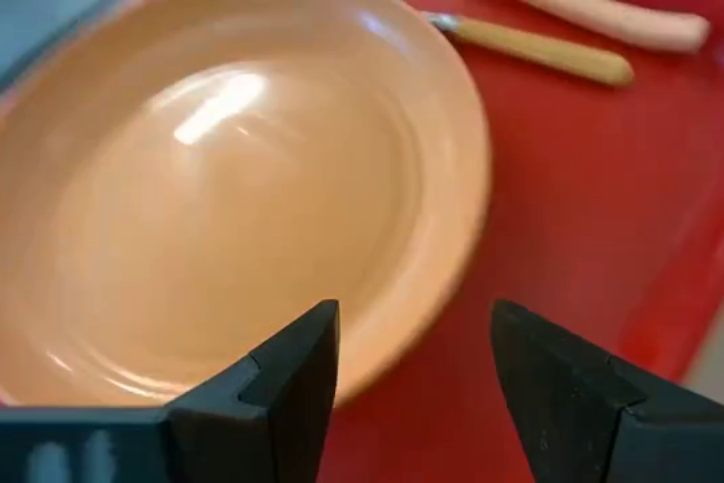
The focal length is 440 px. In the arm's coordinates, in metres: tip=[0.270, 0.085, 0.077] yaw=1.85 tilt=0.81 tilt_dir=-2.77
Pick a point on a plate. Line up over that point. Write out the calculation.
Plate: at (224, 173)
Where the gripper would land: (425, 378)
Error right in the image ~ -0.105 m
Error up in the image ~ 0.111 m
Image right, in the arm's axes = (cos(yaw), sin(yaw)) = (cos(1.85), sin(1.85)) = (-0.276, 0.961)
Image up, in the arm's axes = (-sin(yaw), cos(yaw)) = (-0.961, -0.276)
Move = error right * image right + error up * image up = -0.105 * (-0.276, 0.961) + 0.111 * (-0.961, -0.276) = (-0.078, -0.132) m
Goal = tip + move = (0.270, 0.085) + (-0.078, -0.132) = (0.192, -0.047) m
Distance to move = sqrt((-0.078)**2 + (-0.132)**2) = 0.153 m
Lined up already (within 0.02 m)? 0.153 >= 0.02, so no
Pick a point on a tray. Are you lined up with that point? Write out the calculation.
Tray: at (644, 169)
Where the gripper would land: (425, 378)
Error right in the image ~ 0.115 m
Error up in the image ~ 0.099 m
Image right, in the arm's axes = (cos(yaw), sin(yaw)) = (cos(1.85), sin(1.85)) = (-0.276, 0.961)
Image up, in the arm's axes = (-sin(yaw), cos(yaw)) = (-0.961, -0.276)
Move = error right * image right + error up * image up = 0.115 * (-0.276, 0.961) + 0.099 * (-0.961, -0.276) = (-0.127, 0.083) m
Goal = tip + move = (0.270, 0.085) + (-0.127, 0.083) = (0.143, 0.168) m
Distance to move = sqrt((-0.127)**2 + 0.083**2) = 0.152 m
Lined up (within 0.02 m)? 0.152 >= 0.02, so no
